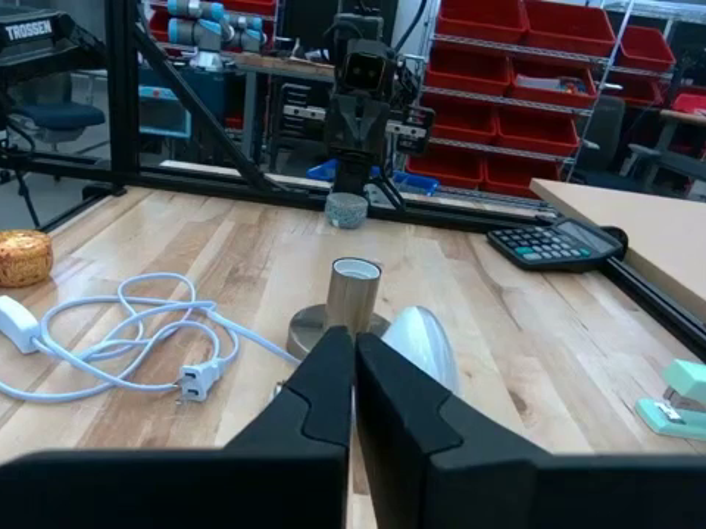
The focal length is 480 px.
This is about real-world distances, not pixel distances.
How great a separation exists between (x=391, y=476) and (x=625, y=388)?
445 millimetres

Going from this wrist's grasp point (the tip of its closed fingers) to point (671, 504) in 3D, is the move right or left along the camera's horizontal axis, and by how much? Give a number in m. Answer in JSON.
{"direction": "right", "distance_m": 0.024}

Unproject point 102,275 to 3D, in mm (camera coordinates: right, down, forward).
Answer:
(-258, 11, 464)

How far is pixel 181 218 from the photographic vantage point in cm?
63.5

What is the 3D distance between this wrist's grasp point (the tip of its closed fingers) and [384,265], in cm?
49.2

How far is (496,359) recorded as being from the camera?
0.45 meters

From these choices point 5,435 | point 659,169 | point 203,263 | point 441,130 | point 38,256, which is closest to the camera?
point 5,435

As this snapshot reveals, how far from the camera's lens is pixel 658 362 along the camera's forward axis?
0.50 m

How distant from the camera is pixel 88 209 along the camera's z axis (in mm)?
612

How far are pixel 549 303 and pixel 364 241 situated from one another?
24.2 cm

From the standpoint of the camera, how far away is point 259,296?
477 mm

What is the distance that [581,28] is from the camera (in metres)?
3.28

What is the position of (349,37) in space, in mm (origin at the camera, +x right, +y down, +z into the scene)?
(-5, -267, 558)

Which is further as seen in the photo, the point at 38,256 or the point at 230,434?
the point at 38,256

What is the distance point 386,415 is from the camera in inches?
2.97

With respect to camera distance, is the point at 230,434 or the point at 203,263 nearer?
the point at 230,434

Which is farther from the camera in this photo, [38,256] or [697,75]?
[697,75]

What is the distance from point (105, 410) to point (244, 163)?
50.1 centimetres

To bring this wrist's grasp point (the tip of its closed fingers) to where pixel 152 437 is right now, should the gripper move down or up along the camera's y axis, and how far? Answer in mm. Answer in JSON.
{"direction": "down", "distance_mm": 92}

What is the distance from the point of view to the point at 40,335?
33.7 centimetres

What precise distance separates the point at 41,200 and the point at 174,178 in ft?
0.68

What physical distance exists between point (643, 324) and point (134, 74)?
0.75m

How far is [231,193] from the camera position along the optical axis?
74.1cm

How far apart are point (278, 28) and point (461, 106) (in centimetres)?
137.0

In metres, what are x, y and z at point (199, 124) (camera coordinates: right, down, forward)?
(-0.239, -0.218, 0.716)

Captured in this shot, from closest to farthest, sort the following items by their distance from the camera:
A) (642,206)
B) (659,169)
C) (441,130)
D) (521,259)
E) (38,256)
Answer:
(38,256) < (521,259) < (642,206) < (441,130) < (659,169)

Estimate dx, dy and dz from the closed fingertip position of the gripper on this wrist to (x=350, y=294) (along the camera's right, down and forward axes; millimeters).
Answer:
(-3, 5, 267)
